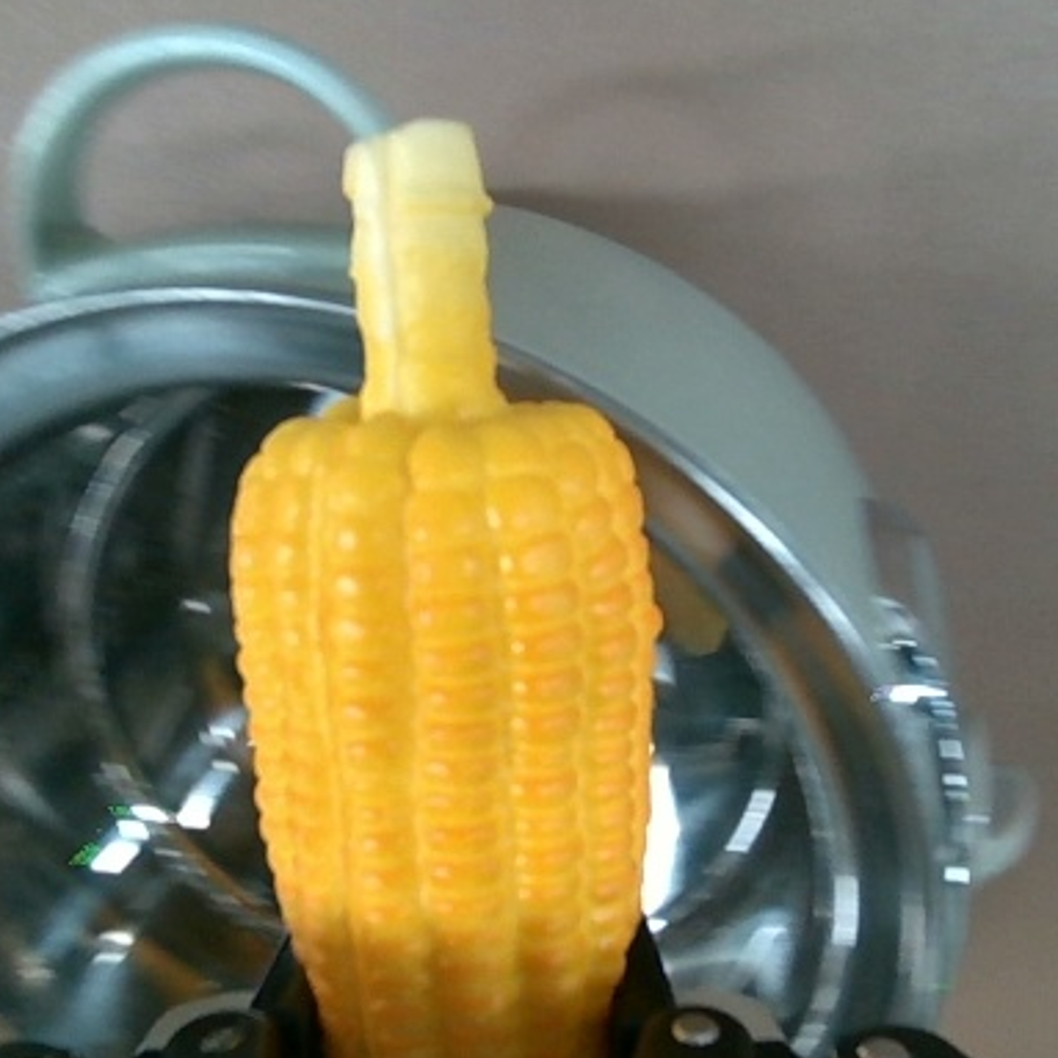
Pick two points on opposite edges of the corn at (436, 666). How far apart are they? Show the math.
True size ≈ 4.6 cm
Edges: (246, 688), (650, 643)
Size in the image = sqrt((650 - 246)^2 + (688 - 643)^2) = 406 px
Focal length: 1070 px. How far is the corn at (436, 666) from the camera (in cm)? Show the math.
Depth = focal length * true size / size in the image = 1070 * 4.6 / 406 = 12.1 cm
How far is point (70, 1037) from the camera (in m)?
0.236
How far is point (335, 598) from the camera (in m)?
0.112
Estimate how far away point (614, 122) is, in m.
0.264
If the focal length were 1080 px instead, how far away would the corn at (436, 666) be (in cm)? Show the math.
Depth = focal length * true size / size in the image = 1080 * 4.6 / 406 = 12.2 cm
